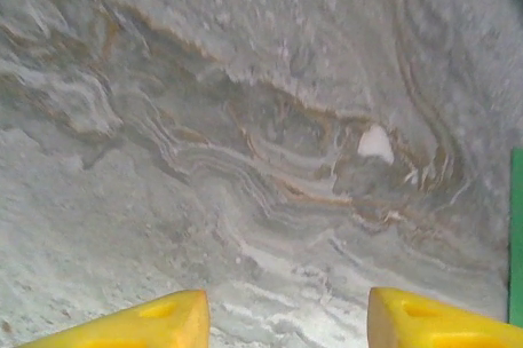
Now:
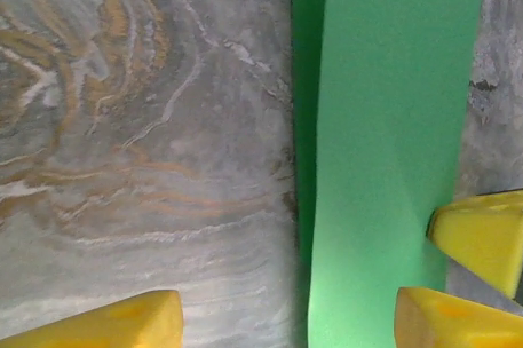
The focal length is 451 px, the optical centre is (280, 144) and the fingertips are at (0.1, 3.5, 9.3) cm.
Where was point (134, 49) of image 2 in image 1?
[445, 168]
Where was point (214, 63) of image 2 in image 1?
[474, 184]
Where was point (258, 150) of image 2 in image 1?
[489, 235]
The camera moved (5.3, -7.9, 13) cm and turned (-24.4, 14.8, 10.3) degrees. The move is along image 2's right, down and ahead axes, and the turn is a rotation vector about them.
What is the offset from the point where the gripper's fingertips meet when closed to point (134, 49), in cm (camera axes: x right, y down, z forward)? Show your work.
Same point in image 1: (445, 168)
Lens distortion: small
Without the rotation = (445, 168) rotated by (24.4, -14.8, -10.3) degrees = (313, -49)
Parallax in x = 313 - 134 = 179 px
Pixels from centre = 313 - 280 = 33 px
Depth = (focal length × move right - pixels from centre × move ahead) / parallax = (451 × 5.3 - 33 × 13) / 179 = (2390.3 - 429) / 179 = 1961.3 / 179 = 11.0 cm
Right of the camera = (x - centre x) × depth / focal length = (134 - 280) × 11.0 / 451 = -3.6 cm
Down from the camera = (y - centre y) × depth / focal length = (49 - 144) × 11.0 / 451 = -2.3 cm
From the fingertips = (right, down, depth) - fingertips = (-3.6, -2.3, 11.0) - (0.1, 3.5, 9.3) = (-3.7, -5.8, 1.7) cm
Would the fingertips close on that exact spot? no
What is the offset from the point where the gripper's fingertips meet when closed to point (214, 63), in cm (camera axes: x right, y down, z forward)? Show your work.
Same point in image 1: (474, 184)
Lens distortion: small
Without the rotation = (474, 184) rotated by (24.4, -14.8, -10.3) degrees = (341, -36)
Parallax in x = 341 - 214 = 127 px
Pixels from centre = 341 - 280 = 61 px
Depth = (focal length × move right - pixels from centre × move ahead) / parallax = (451 × 5.3 - 61 × 13) / 127 = (2390.3 - 793) / 127 = 1597.3 / 127 = 12.6 cm
Right of the camera = (x - centre x) × depth / focal length = (214 - 280) × 12.6 / 451 = -1.8 cm
Down from the camera = (y - centre y) × depth / focal length = (63 - 144) × 12.6 / 451 = -2.3 cm
From the fingertips = (right, down, depth) - fingertips = (-1.8, -2.3, 12.6) - (0.1, 3.5, 9.3) = (-1.9, -5.8, 3.3) cm
Would the fingertips close on that exact spot? no
